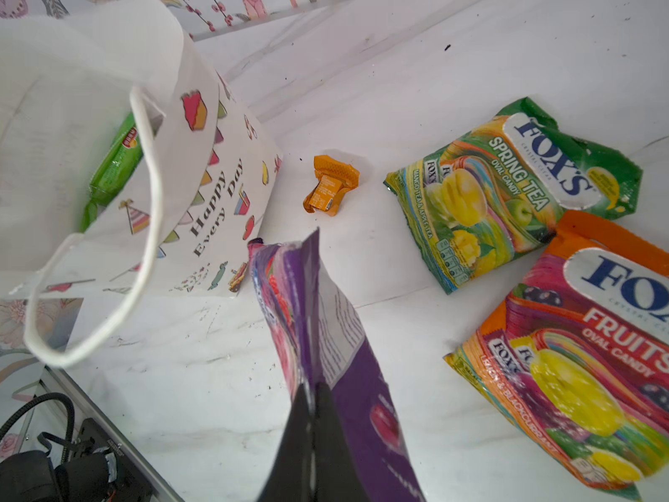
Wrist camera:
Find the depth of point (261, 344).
0.360m
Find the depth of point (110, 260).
0.187m
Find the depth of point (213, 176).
0.234m
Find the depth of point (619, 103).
0.265m
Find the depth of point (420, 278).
0.300m
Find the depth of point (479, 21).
0.330m
